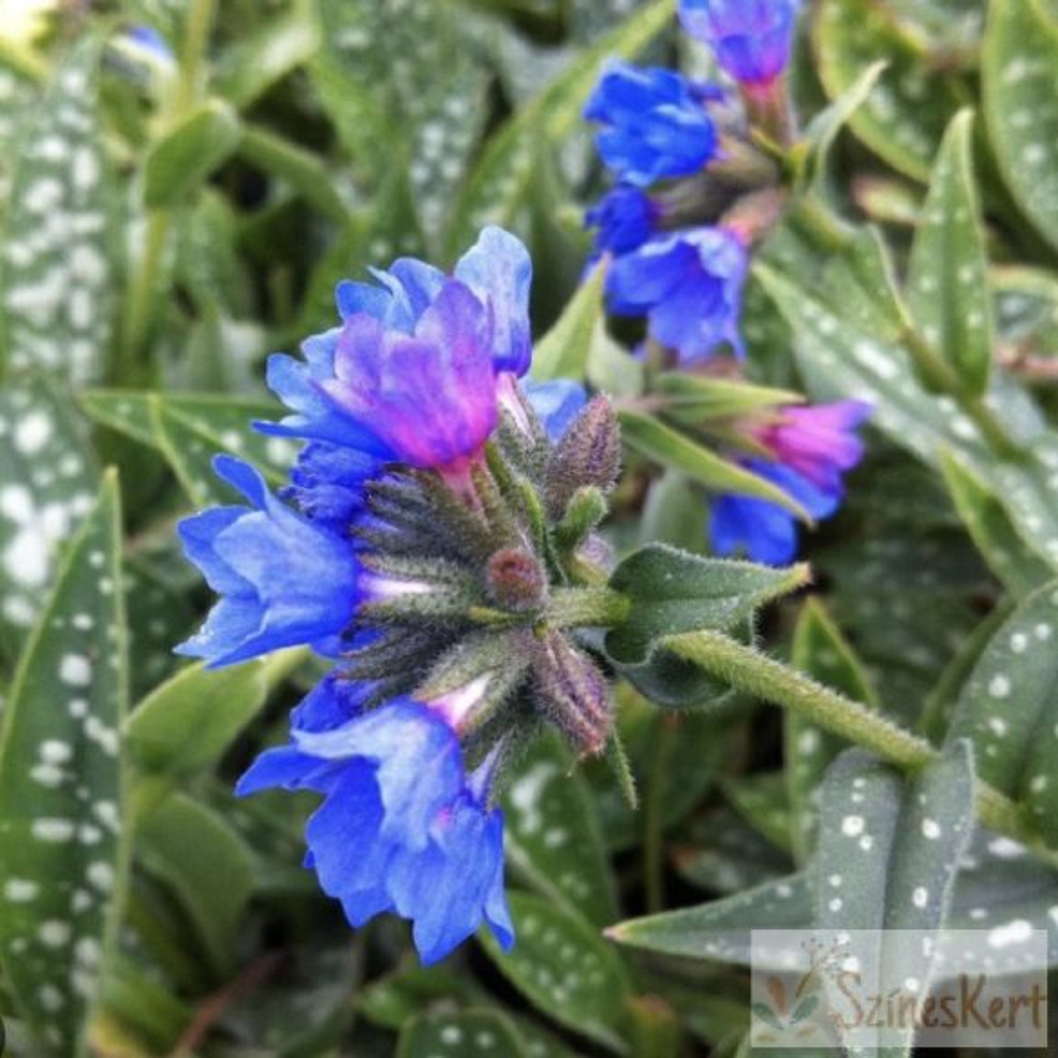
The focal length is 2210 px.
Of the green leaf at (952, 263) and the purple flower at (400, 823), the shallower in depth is the purple flower.
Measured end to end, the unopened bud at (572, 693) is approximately 1.2 centimetres.
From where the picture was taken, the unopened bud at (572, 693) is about 20.5 centimetres away.
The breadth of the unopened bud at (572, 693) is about 0.7 centimetres.
